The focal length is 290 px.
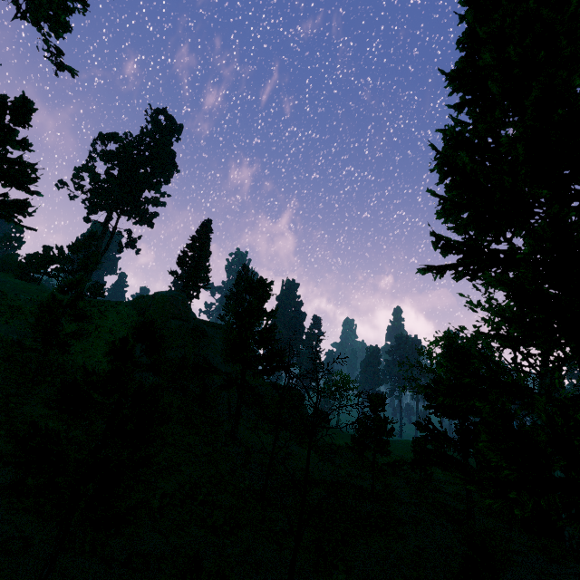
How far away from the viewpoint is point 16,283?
32.6 metres

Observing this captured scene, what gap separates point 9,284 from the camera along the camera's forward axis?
103 ft

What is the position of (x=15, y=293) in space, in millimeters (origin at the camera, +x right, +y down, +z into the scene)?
(-27739, 321, 29344)

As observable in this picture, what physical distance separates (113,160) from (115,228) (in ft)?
38.0

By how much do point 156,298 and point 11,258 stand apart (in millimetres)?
49562

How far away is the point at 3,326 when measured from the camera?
78.6 feet

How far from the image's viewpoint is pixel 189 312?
33.1m

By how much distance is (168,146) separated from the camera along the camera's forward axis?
180 ft

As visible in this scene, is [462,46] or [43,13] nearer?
[462,46]

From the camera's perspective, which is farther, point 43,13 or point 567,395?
point 43,13

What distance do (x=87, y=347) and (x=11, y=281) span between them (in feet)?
50.7

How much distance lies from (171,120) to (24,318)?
193ft

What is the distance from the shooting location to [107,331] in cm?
2886

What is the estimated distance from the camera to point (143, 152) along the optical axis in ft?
183

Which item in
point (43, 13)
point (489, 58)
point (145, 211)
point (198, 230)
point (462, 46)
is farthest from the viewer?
point (145, 211)

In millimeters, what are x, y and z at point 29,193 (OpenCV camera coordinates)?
(-21310, -7894, 23719)

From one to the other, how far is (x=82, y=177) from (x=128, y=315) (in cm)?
2698

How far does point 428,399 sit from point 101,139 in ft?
188

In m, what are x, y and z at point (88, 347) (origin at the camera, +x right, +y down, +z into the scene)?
(-18.58, 5.30, 26.72)

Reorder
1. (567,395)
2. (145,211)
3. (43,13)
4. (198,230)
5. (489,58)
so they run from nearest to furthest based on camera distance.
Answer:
(489,58) → (567,395) → (43,13) → (198,230) → (145,211)

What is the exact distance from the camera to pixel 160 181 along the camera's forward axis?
58500 millimetres

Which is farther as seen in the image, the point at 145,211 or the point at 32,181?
the point at 145,211

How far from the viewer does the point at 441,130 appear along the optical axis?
37.7 ft
